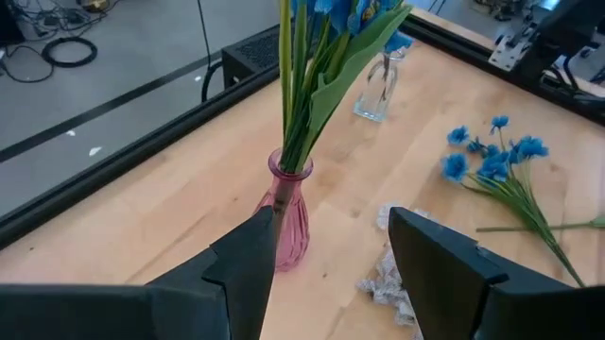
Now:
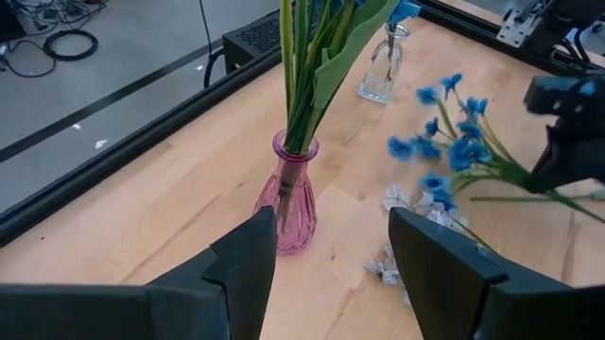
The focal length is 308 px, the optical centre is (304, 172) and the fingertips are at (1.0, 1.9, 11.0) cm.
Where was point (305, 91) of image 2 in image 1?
[301, 113]
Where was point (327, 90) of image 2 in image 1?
[323, 112]
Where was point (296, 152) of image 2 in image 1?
[291, 171]
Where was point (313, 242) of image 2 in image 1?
[305, 259]
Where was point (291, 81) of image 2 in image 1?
[288, 103]
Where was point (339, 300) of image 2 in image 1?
[331, 318]
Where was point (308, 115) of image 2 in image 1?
[304, 136]
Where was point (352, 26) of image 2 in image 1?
[347, 55]
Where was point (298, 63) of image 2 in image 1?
[295, 86]
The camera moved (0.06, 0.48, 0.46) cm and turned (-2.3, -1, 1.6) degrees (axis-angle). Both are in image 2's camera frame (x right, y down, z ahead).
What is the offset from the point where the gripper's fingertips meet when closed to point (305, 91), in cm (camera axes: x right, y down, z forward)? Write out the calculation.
Match in image 1: (301, 113)
Lens distortion: small
Corrected for the turn = (301, 113) rotated by (2.3, 1, -1.6) degrees = (305, 100)
Shift in y = 100 − 91 = 9 px, too small to triangulate
Depth by eye ≈ 19.6 cm
Right of the camera = (x − centre x) × depth / focal length = (305 − 304) × 19.6 / 308 = 0.1 cm
Down from the camera = (y − centre y) × depth / focal length = (91 − 172) × 19.6 / 308 = -5.2 cm
Offset = (right, down, depth) − fingertips = (0.1, -5.2, 19.6) − (1.0, 1.9, 11.0) = (-0.9, -7.1, 8.6) cm
Would closing now pinch that exact spot? no
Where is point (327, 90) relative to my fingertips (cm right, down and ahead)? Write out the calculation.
Match in image 1: (323, 112)
Lens distortion: small
Corrected for the turn = (323, 112) rotated by (2.3, 1, -1.6) degrees = (327, 98)
Shift in y = 98 − 90 = 8 px, too small to triangulate
Depth by eye ≈ 19.0 cm
Right of the camera = (x − centre x) × depth / focal length = (327 − 304) × 19.0 / 308 = 1.4 cm
Down from the camera = (y − centre y) × depth / focal length = (90 − 172) × 19.0 / 308 = -5.1 cm
Offset = (right, down, depth) − fingertips = (1.4, -5.1, 19.0) − (1.0, 1.9, 11.0) = (0.4, -7.0, 8.0) cm
Would closing now pinch that exact spot? no
